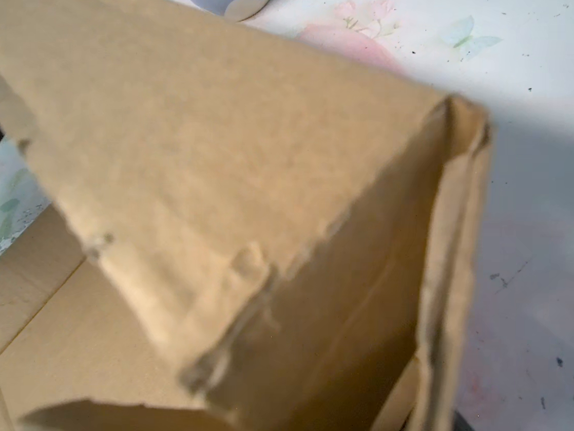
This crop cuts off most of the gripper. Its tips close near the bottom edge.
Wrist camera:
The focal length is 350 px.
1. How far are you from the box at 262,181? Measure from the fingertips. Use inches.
2.9 inches
